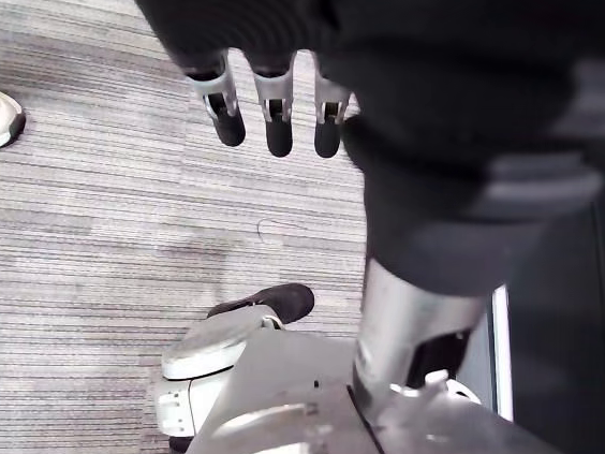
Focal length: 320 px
Distance of point column 255, row 48 from the lens (inches)? Leave out the unit.
3.1
What distance is point column 54, row 337 from the camera at (inches)? Leave out the unit.
19.1
Range to point column 78, row 102 (inches)? Leave out the unit.
21.9
Check whether point column 288, row 170 lies at a greater depth than point column 447, row 390.
yes
From this vantage point, how far off is point column 298, row 435 (inches)? Leave out the unit.
4.3
Tell me the distance from the camera to point column 256, row 235. I need it in inches. Leave out the unit.
22.9
need distance point column 447, row 390 to point column 288, row 170
I need it in inches. Leave out the unit.
21.7
Point column 298, row 435 to point column 256, row 235, how far (inches)? Leave out the unit.
19.0
